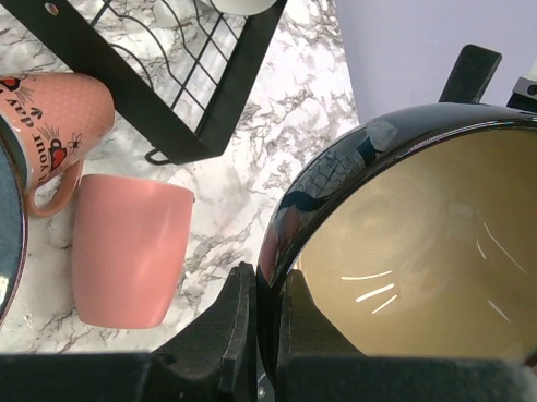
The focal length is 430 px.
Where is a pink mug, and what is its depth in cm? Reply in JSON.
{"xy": [131, 221], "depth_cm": 28.7}
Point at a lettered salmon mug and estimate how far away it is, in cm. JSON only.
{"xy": [49, 116], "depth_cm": 24.9}
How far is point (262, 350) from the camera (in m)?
0.112
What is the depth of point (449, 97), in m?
0.239
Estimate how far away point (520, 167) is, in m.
0.137
